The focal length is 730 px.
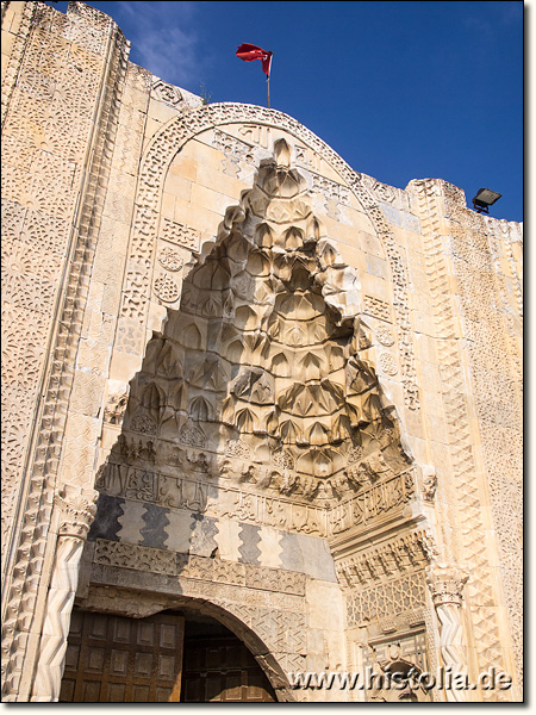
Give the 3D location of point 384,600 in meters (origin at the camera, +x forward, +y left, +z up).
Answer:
(7.36, -1.17, -2.45)

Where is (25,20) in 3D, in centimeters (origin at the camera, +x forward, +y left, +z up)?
(664, 221, 307)

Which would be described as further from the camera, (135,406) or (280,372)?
(280,372)

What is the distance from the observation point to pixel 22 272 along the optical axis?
567 centimetres

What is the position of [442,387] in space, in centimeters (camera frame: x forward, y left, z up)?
(785, -188, -33)

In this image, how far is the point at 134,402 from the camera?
6809 millimetres

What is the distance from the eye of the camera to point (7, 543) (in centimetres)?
481

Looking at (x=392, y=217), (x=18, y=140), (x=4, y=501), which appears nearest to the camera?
(x=4, y=501)

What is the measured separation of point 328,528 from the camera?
324 inches

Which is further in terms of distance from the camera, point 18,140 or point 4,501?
point 18,140

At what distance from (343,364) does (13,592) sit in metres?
4.41

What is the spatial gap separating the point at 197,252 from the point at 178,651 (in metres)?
3.81

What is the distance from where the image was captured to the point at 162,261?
21.7 feet

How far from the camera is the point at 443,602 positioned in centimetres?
657

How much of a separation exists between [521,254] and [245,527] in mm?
4892

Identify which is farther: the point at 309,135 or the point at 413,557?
the point at 309,135

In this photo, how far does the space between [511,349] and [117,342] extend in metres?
4.76

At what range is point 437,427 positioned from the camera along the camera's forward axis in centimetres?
753

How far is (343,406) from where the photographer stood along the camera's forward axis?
8.00 metres

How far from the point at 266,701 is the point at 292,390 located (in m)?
3.28

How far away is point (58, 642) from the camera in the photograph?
4840 millimetres

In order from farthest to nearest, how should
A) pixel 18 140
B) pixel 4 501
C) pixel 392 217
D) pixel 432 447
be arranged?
pixel 392 217, pixel 432 447, pixel 18 140, pixel 4 501

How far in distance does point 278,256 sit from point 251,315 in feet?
2.33
